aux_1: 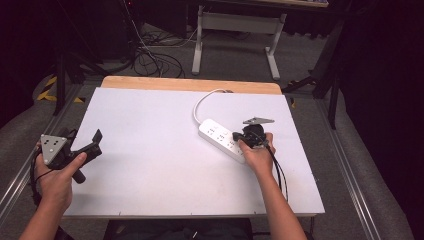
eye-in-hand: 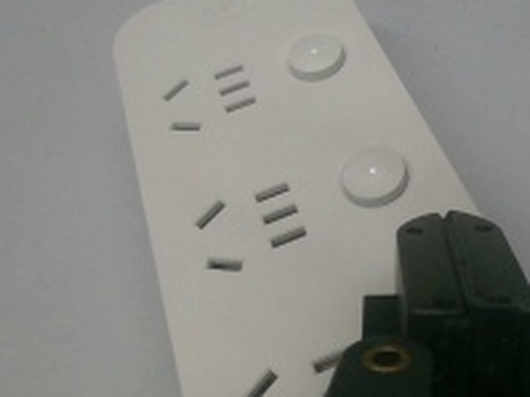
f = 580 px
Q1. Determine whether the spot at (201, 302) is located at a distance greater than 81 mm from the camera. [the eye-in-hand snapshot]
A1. Yep

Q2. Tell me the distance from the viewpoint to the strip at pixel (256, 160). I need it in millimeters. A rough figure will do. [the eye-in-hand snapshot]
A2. 138 mm

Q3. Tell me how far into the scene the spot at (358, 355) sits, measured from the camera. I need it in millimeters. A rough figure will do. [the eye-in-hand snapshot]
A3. 70 mm

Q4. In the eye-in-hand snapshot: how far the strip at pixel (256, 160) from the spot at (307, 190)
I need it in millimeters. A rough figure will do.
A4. 16 mm

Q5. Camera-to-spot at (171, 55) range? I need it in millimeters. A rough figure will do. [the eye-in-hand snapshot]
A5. 167 mm

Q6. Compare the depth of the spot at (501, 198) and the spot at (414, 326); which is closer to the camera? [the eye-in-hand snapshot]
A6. The spot at (414, 326)

